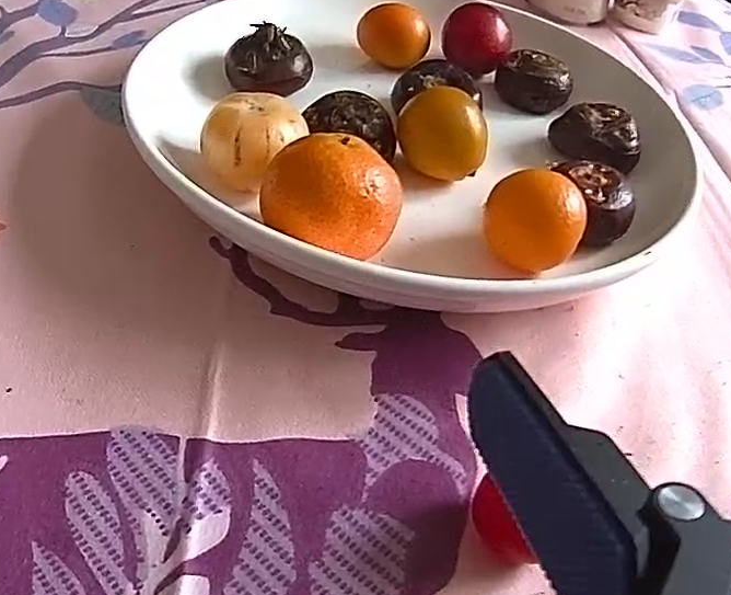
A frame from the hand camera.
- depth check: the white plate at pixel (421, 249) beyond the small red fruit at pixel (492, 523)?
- Yes
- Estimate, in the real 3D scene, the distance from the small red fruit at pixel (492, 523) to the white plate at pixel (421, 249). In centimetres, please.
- ~11.0 cm
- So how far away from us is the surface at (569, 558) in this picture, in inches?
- Looks like 3.4 in.
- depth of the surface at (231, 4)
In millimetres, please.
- Roughly 327 mm from the viewpoint.
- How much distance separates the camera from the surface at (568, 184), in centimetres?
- Around 22.7 cm.
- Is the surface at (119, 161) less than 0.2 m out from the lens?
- No
